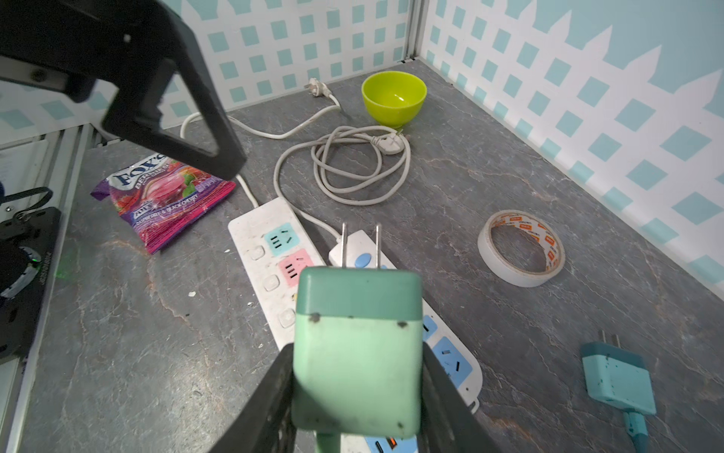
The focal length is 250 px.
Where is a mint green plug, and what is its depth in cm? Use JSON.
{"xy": [358, 334], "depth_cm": 8.5}
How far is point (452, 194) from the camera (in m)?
0.383
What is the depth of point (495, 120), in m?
0.479
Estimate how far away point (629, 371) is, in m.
0.233
